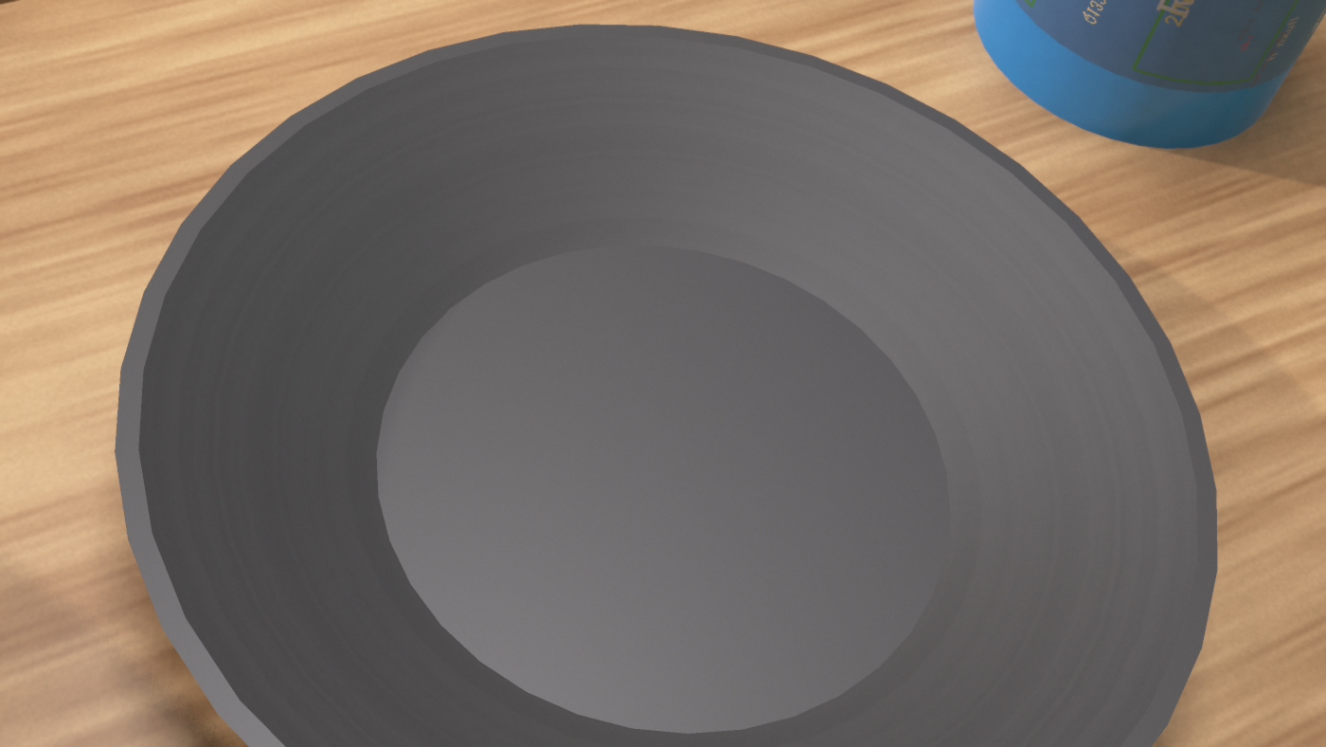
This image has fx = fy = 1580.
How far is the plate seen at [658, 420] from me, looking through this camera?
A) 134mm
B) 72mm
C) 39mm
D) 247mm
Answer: D
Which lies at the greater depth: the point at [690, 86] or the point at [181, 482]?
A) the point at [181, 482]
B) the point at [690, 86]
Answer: B
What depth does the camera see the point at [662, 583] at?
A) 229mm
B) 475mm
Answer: A
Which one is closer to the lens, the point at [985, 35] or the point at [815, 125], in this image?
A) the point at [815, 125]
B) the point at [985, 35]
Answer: A
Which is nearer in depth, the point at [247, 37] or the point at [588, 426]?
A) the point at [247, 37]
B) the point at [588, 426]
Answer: B
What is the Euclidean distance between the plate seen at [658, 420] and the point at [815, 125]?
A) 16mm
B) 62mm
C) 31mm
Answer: B
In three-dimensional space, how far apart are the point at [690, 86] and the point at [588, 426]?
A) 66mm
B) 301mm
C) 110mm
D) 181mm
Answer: A
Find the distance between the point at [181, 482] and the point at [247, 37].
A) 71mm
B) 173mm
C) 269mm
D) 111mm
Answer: D
